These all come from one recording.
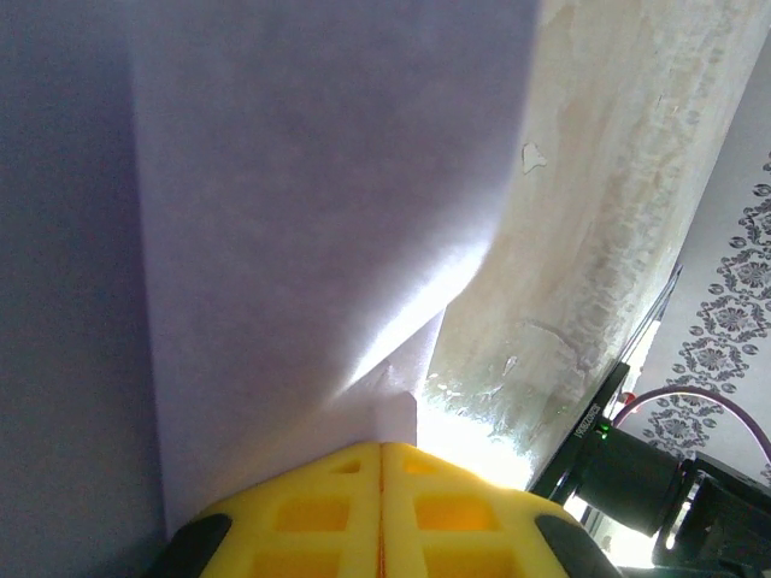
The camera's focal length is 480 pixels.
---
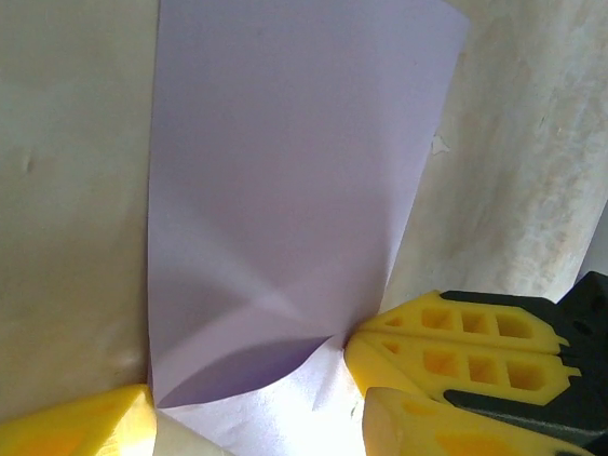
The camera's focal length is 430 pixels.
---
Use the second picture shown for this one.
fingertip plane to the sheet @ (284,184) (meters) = 0.03
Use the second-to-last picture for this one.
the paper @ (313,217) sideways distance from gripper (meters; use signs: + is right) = -0.01
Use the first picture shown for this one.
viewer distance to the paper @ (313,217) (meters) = 0.06
